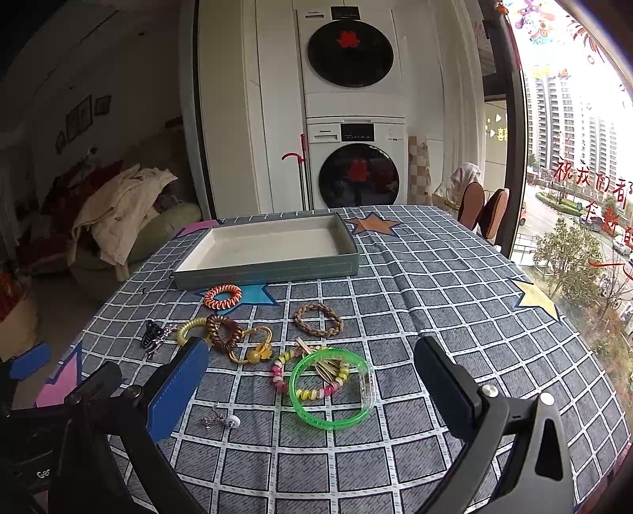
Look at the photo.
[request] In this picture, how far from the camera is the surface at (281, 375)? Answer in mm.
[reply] 211
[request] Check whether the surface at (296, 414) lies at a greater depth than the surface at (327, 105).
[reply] No
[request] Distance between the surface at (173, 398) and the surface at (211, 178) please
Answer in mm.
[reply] 1323
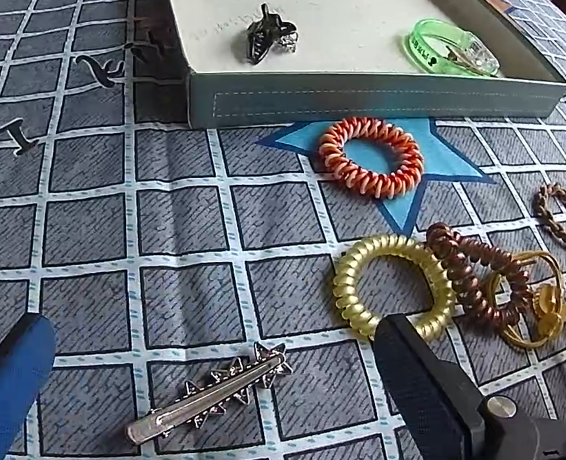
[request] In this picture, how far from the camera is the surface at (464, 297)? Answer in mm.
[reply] 173
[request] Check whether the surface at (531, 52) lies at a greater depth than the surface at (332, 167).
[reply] Yes
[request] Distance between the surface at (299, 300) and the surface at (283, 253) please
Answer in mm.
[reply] 22
